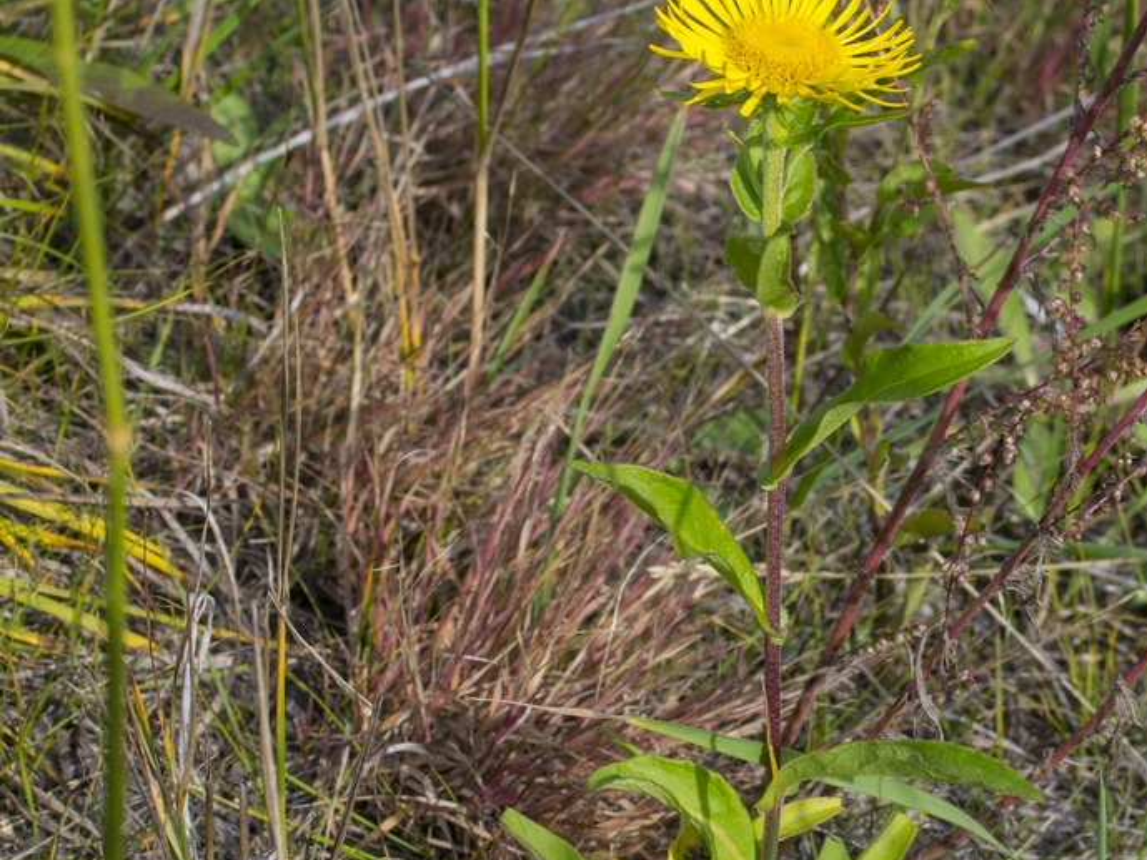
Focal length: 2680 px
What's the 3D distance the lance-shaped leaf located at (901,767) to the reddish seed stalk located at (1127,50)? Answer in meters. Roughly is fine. That's roughly 0.12 meters.
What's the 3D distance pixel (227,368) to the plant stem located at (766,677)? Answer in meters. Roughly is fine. That's roughly 0.17 meters.
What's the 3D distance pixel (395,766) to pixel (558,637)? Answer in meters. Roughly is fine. That's roughly 0.04 meters.
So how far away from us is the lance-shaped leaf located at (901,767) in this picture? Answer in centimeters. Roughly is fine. Somewhere near 42 centimeters.
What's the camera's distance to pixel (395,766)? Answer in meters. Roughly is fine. Around 0.48 meters.
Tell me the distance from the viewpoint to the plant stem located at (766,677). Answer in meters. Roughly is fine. Around 0.43 meters.
